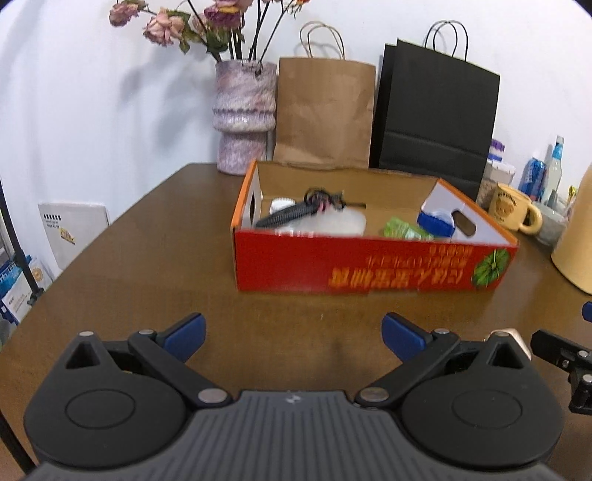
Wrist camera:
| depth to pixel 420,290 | 276 millimetres |
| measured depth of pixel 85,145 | 635 millimetres |
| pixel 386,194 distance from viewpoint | 455 millimetres |
